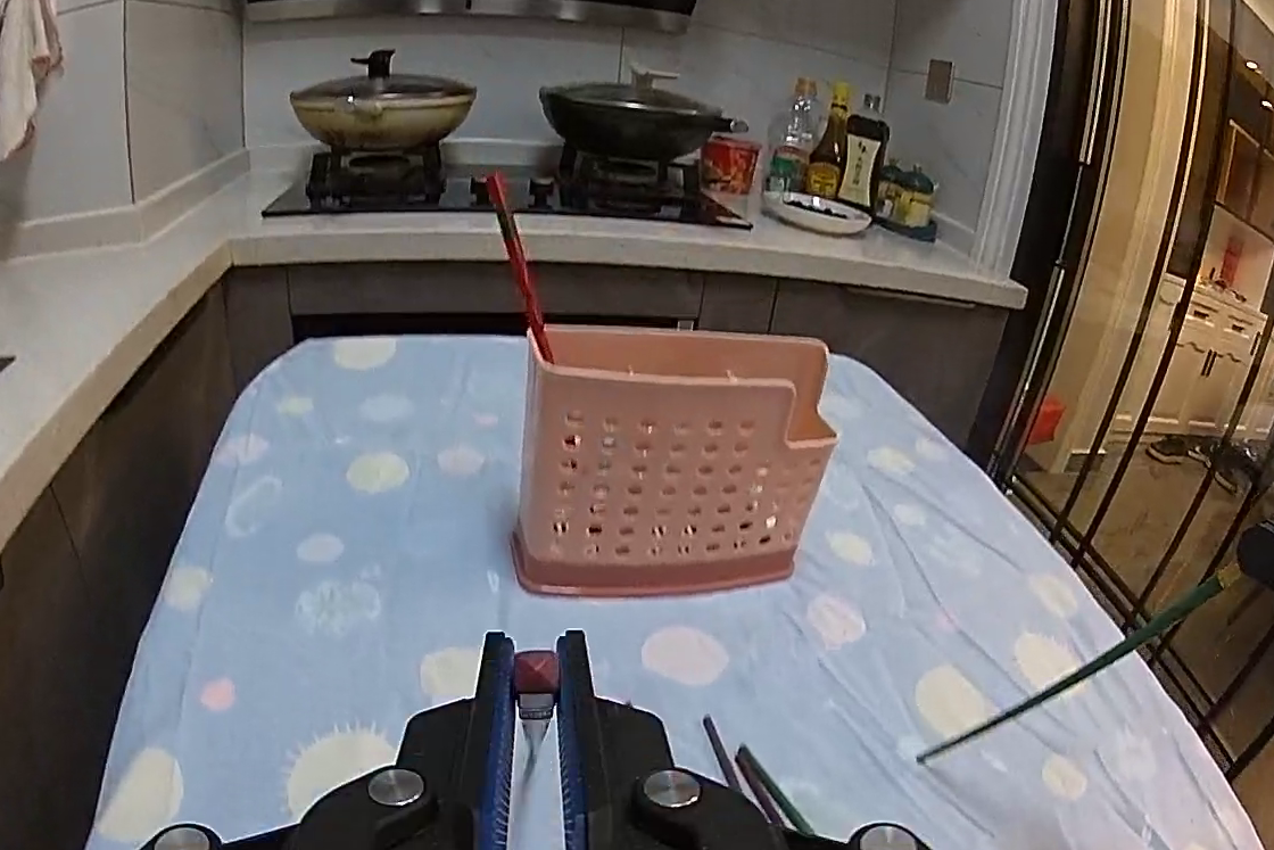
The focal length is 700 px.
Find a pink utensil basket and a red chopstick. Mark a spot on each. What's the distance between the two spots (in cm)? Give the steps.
Pink utensil basket: pixel (675, 456), depth: about 36.8 cm
Red chopstick: pixel (497, 184), depth: about 35.5 cm
Difference across the image: about 17.4 cm
Depth difference = 36.8 - 35.5 = 1.3 cm
Total distance = sqrt(difference across the image^2 + depth difference^2) = sqrt(17.4^2 + 1.3^2) = 17.4 cm
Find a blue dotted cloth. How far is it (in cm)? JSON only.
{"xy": [339, 580], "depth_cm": 40.6}
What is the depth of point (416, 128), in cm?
100.5
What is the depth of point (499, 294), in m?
0.949
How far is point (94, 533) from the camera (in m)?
0.530
